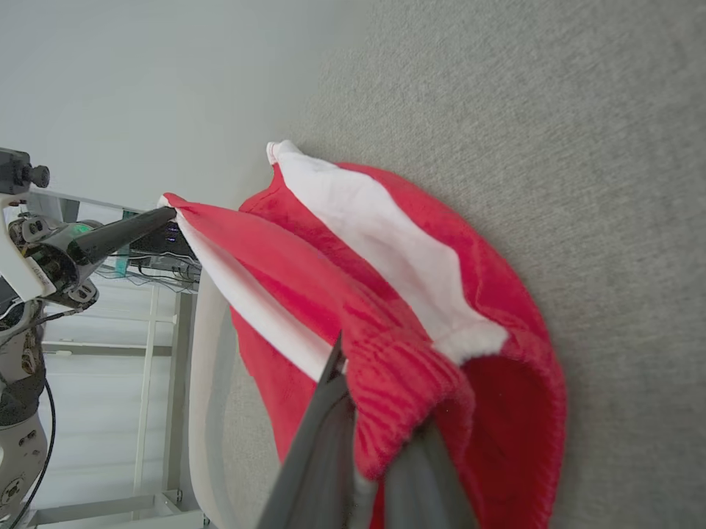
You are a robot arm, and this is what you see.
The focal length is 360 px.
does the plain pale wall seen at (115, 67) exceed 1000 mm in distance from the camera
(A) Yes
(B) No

(B) No

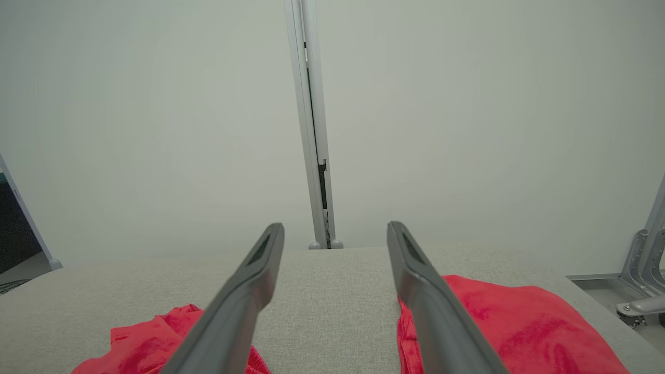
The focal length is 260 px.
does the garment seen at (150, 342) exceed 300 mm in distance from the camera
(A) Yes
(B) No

(B) No

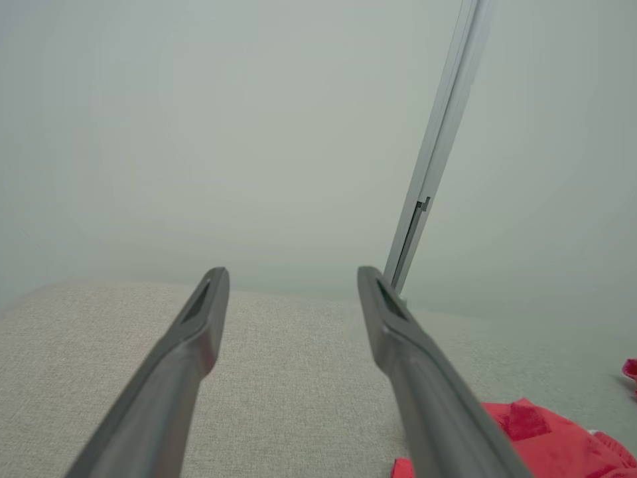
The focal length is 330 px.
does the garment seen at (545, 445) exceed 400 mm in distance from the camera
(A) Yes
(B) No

(B) No

